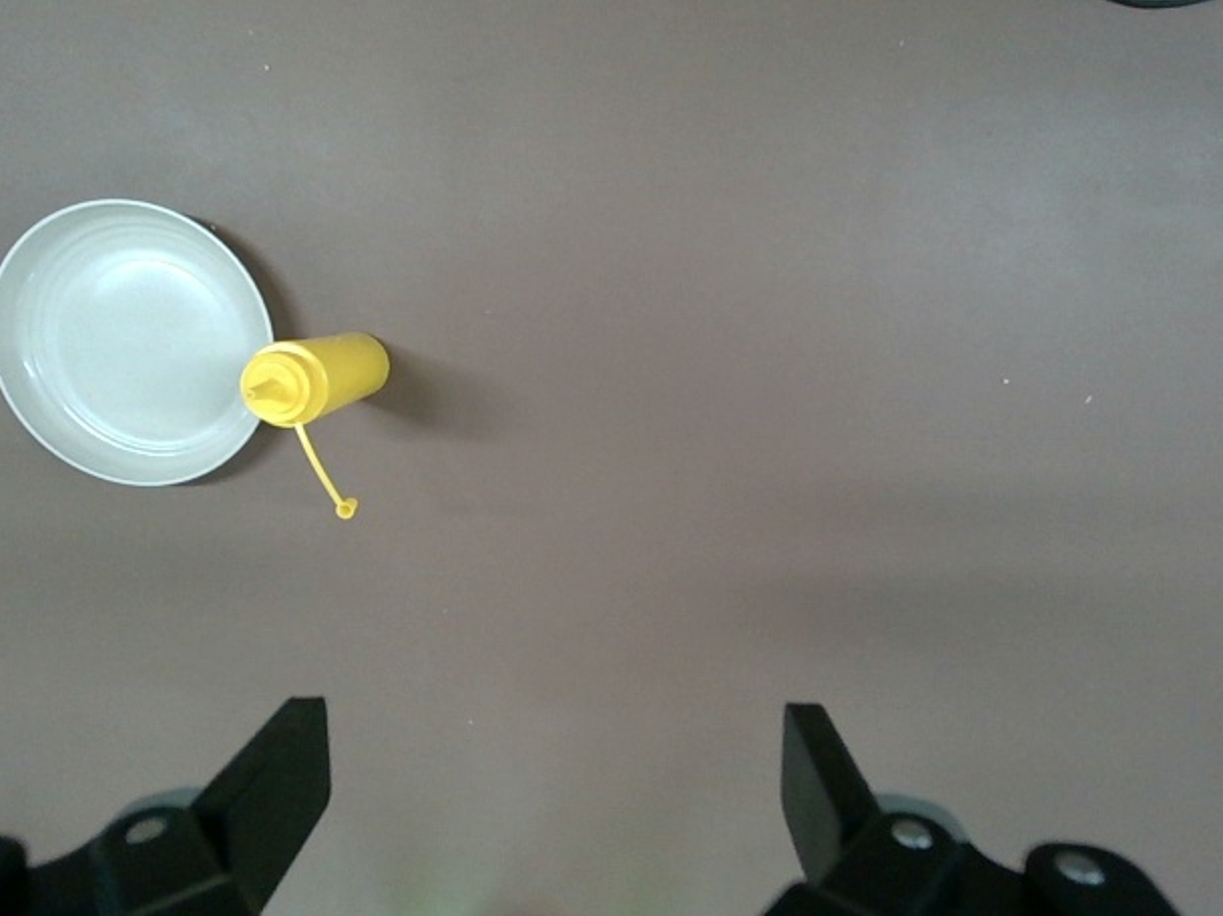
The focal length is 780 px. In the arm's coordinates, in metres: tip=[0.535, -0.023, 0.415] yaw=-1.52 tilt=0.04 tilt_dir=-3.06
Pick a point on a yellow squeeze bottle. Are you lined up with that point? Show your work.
Yellow squeeze bottle: pixel (298, 382)
Spot straight below the gripper: (592, 428)
Gap right in the image ≈ -0.156 m
Gap up in the image ≈ 0.049 m
Image right, in the arm's axes = (cos(yaw), sin(yaw)) = (cos(-1.52), sin(-1.52)) = (0.051, -0.999)
Image up, in the arm's axes = (-sin(yaw), cos(yaw)) = (0.999, 0.051)
Move = gap right × image right + gap up × image up = -0.156 × (0.051, -0.999) + 0.049 × (0.999, 0.051) = (0.041, 0.158) m
New position = tip + move = (0.535, -0.023) + (0.041, 0.158) = (0.576, 0.135) m
Distance to move = √(0.041² + 0.158²) = 0.163 m
Lined up (within 0.02 m)? 0.163 ≥ 0.02, so no
